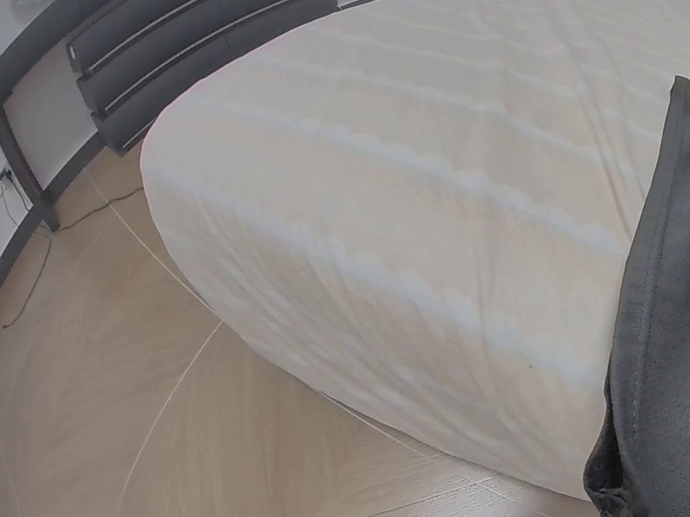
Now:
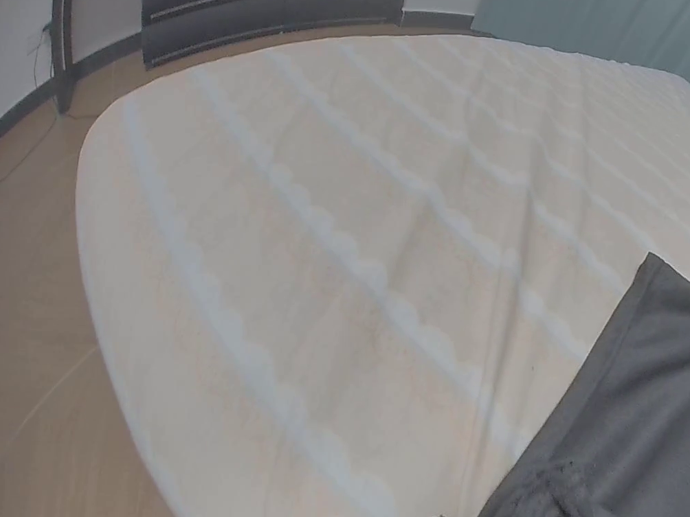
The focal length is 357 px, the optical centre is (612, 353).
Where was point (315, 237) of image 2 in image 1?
[437, 100]
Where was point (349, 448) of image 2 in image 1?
[530, 192]
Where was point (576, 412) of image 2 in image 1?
[672, 165]
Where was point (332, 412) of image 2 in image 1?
[508, 176]
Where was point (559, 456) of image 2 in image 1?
[674, 185]
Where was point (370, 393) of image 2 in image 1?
[530, 164]
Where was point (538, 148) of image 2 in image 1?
[557, 33]
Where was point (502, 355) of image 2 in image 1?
[606, 140]
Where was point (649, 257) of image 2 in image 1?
[677, 79]
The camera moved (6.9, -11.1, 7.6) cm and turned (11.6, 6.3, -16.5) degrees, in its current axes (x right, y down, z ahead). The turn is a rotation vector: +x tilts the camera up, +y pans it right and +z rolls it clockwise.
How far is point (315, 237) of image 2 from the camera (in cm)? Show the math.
Same point in image 1: (437, 100)
Lens distortion: too large to triangulate
Estimated depth ≈ 16.6 cm
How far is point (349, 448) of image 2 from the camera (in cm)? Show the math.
Same point in image 1: (530, 192)
Lens distortion: too large to triangulate
Estimated depth ≈ 13.4 cm
